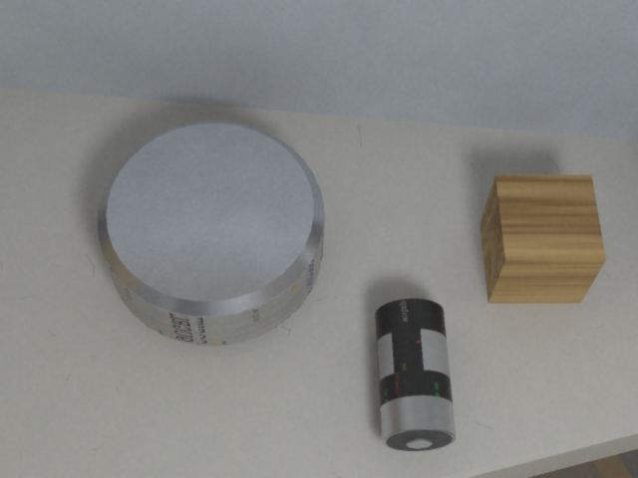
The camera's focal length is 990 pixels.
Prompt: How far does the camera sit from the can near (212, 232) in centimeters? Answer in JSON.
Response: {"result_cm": 36.5}

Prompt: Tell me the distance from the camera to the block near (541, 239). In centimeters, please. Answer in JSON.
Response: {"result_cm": 36.4}

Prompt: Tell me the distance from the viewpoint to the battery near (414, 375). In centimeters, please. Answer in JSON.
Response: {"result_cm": 34.9}

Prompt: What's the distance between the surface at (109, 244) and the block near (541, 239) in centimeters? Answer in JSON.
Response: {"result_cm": 15.8}

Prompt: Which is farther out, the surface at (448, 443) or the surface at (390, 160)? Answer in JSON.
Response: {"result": "surface at (390, 160)"}

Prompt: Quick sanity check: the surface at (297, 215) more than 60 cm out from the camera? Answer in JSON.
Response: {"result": false}

